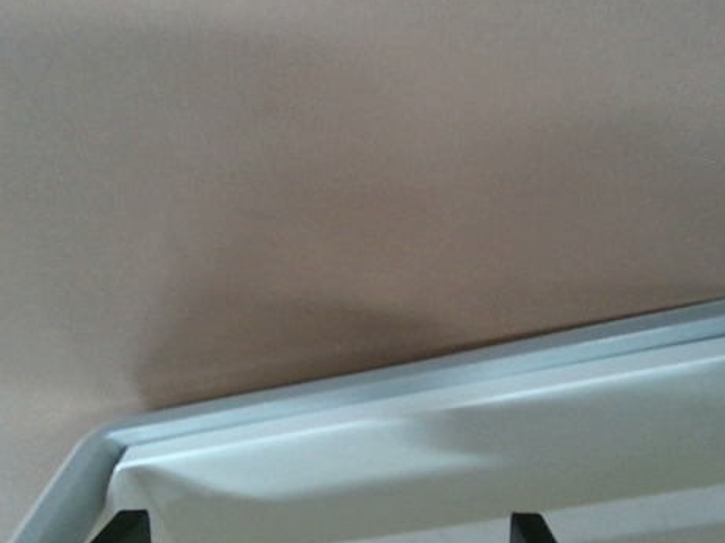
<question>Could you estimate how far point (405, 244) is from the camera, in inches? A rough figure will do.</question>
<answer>9 inches.</answer>
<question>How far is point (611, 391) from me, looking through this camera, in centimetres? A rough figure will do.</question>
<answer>21 centimetres.</answer>
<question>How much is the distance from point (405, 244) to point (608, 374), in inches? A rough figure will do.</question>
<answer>3 inches.</answer>
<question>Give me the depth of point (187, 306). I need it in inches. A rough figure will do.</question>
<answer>10 inches.</answer>
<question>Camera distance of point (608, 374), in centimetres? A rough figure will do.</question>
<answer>21 centimetres.</answer>
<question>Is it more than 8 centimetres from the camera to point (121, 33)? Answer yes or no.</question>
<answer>Yes.</answer>
